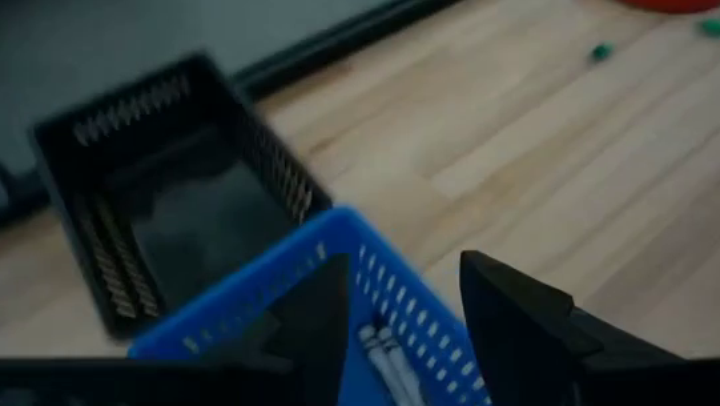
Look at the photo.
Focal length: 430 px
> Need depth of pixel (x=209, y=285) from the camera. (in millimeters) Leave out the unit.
247
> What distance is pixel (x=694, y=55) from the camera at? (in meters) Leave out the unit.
0.337
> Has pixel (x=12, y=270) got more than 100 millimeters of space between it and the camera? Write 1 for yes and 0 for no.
1
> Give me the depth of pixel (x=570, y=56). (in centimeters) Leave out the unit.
34.3
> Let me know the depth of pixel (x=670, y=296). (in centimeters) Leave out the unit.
23.2
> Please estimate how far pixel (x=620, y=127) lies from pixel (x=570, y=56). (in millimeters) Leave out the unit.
80
